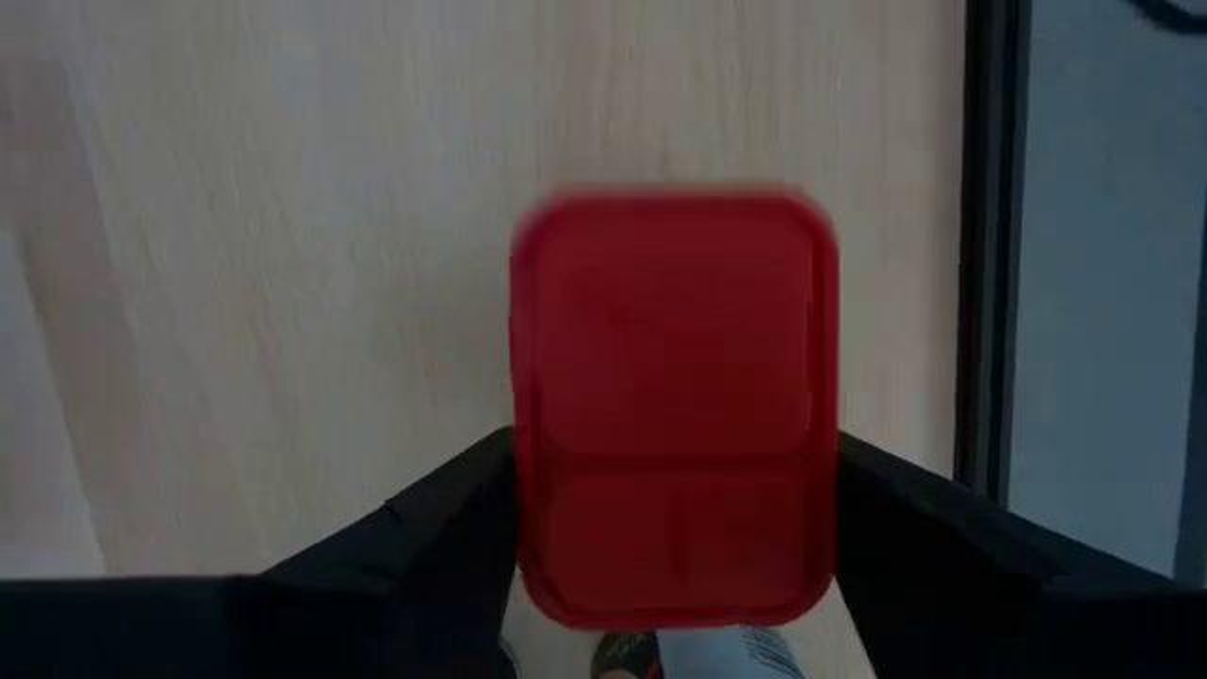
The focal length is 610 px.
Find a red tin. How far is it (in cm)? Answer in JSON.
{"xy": [547, 453], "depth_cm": 8.8}
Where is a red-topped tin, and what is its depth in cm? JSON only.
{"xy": [674, 408], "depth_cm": 8.7}
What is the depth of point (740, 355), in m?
0.085
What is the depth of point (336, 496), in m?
0.328
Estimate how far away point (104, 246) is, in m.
0.295
